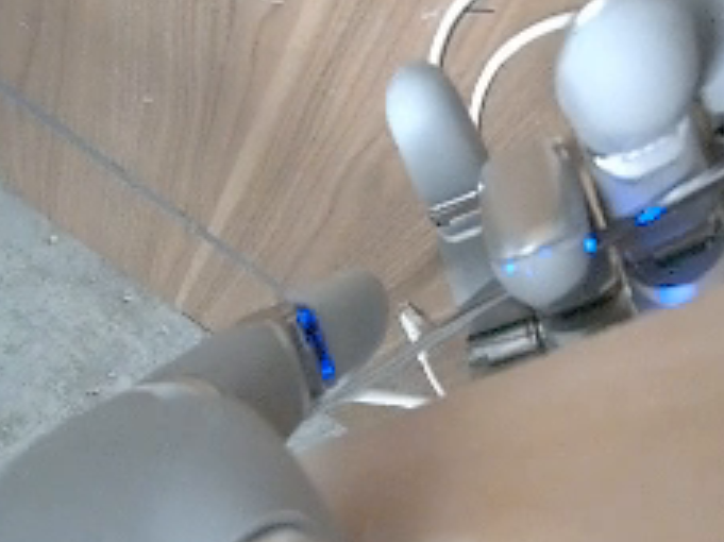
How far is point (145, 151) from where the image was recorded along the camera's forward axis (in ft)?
1.893

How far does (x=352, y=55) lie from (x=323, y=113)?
5.6cm

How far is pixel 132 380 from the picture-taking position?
813mm

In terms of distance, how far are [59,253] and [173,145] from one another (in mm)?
345

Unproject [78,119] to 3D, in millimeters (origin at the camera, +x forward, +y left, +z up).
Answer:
(601, 217, 109)

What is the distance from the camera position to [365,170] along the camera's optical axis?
0.438 meters

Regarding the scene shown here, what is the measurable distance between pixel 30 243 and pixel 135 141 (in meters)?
0.312

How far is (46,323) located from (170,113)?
37.9 centimetres

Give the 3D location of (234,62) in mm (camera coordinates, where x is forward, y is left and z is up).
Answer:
(428, 70, 111)

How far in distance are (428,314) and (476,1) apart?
0.271 metres

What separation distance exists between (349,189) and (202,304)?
0.365 meters

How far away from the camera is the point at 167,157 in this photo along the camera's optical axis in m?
0.567

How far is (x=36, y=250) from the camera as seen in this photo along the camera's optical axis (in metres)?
0.821

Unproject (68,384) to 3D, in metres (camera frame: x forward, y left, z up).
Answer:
(0.793, 0.297, -0.109)

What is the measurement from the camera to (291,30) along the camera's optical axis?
37.9 centimetres

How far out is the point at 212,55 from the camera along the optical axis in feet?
1.428

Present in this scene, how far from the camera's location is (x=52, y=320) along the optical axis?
806 millimetres

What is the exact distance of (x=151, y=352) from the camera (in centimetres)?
82.9
